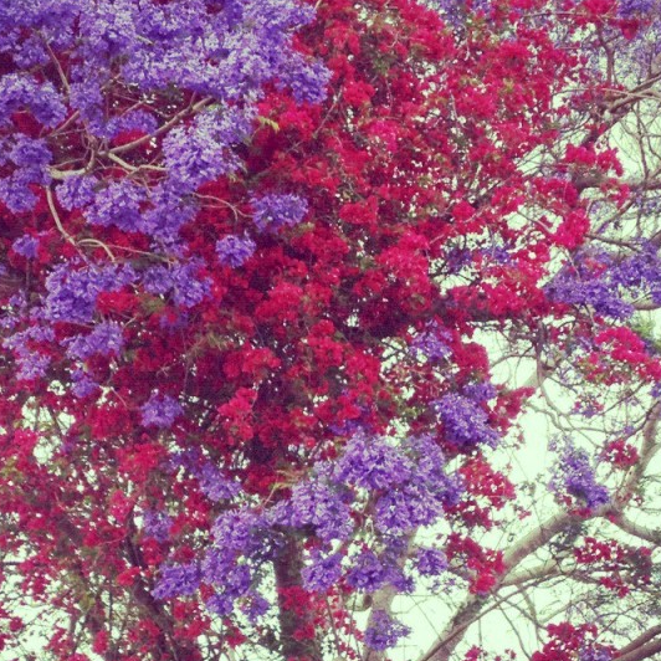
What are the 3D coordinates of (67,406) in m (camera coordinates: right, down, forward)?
(-1.25, 0.36, 6.02)

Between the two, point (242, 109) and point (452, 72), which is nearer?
point (242, 109)

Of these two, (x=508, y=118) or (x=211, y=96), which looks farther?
(x=508, y=118)

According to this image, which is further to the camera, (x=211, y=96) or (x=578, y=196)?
(x=578, y=196)

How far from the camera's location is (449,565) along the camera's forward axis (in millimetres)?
6046

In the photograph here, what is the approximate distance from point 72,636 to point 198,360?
158cm

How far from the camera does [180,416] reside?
19.2ft

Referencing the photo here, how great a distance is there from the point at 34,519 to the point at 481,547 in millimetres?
2168

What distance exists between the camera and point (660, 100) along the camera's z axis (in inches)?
267

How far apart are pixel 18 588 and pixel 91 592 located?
51cm

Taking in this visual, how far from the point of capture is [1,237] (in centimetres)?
596

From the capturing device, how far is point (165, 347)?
19.0ft

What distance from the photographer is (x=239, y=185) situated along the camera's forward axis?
18.5 feet

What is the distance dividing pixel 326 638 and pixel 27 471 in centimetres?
165

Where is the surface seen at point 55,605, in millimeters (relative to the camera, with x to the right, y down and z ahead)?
(-1376, 1375, 6316)

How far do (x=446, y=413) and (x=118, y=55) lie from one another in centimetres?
211

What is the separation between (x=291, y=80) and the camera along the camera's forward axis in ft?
17.7

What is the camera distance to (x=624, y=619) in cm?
674

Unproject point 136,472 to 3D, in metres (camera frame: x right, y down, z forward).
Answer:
(-0.88, 0.64, 5.70)

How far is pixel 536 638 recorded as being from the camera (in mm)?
6322

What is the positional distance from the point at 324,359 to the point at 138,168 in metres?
1.16
